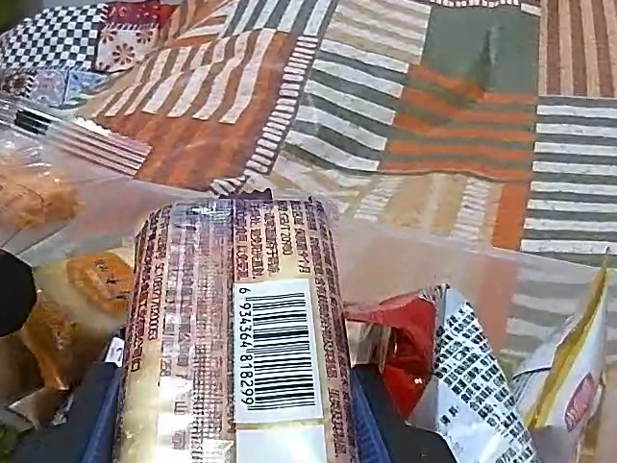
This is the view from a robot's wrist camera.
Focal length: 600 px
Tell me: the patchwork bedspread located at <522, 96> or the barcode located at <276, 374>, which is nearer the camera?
The barcode.
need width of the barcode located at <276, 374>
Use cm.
1.5 cm.
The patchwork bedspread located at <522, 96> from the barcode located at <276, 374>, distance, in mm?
439 mm.
